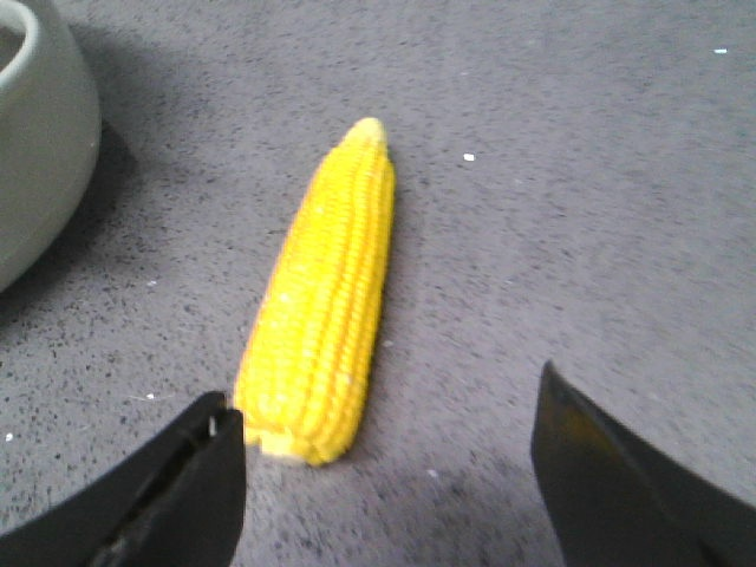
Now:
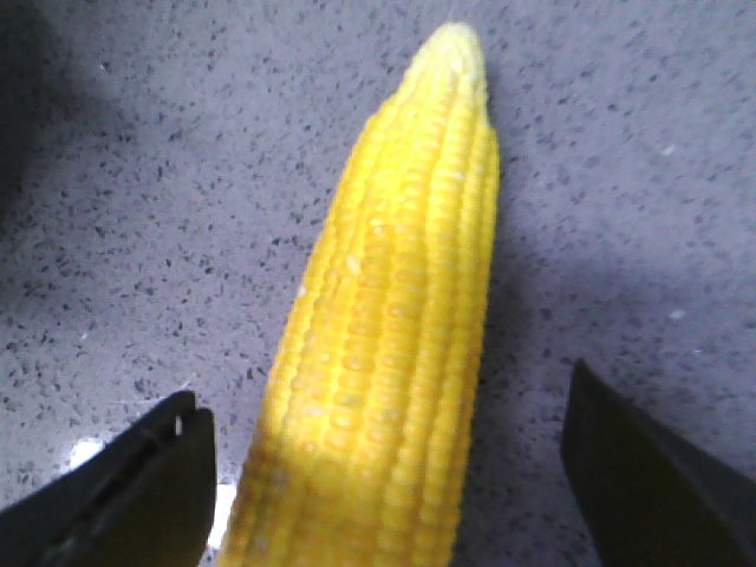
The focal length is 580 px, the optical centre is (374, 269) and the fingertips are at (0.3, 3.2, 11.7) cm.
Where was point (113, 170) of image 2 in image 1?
[173, 198]
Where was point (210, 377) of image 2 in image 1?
[232, 302]
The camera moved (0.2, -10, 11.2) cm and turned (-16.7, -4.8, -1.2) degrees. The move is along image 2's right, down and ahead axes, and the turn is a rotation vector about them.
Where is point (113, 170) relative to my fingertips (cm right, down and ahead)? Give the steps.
Same point in image 1: (173, 198)
Lens distortion: small
Corrected for the turn = (173, 198) rotated by (16.7, 4.8, 1.2) degrees = (215, 15)
Disparity in y = 15 − 170 = -155 px
Pixels from centre = 15 − 269 = -254 px
Depth = (focal length × move down − pixels from centre × move ahead) / disparity = (580 × (-10) − (-254) × 11.2) / (-155) = (-5800 − (-2844.8)) / (-155) = -2955.2 / (-155) = 19.1 cm
Right of the camera = (x − centre x) × depth / focal length = (113 − 374) × 19.1 / 580 = -8.6 cm
Down from the camera = (y − centre y) × depth / focal length = (170 − 269) × 19.1 / 580 = -3.3 cm
Offset = (right, down, depth) − fingertips = (-8.6, -3.3, 19.1) − (0.3, 3.2, 11.7) = (-8.9, -6.5, 7.4) cm
Would closing now pinch that exact spot? no
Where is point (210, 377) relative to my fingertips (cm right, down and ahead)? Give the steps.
Same point in image 1: (232, 302)
Lens distortion: small
Corrected for the turn = (232, 302) rotated by (16.7, 4.8, 1.2) degrees = (281, 129)
Disparity in y = 129 − 377 = -248 px
Pixels from centre = 129 − 269 = -140 px
Depth = (focal length × move down − pixels from centre × move ahead) / disparity = (580 × (-10) − (-140) × 11.2) / (-248) = (-5800 − (-1568)) / (-248) = -4232 / (-248) = 17.1 cm
Right of the camera = (x − centre x) × depth / focal length = (210 − 374) × 17.1 / 580 = -4.8 cm
Down from the camera = (y − centre y) × depth / focal length = (377 − 269) × 17.1 / 580 = 3.2 cm
Offset = (right, down, depth) − fingertips = (-4.8, 3.2, 17.1) − (0.3, 3.2, 11.7) = (-5.1, 0.0, 5.4) cm
Would closing now pinch that exact spot? no
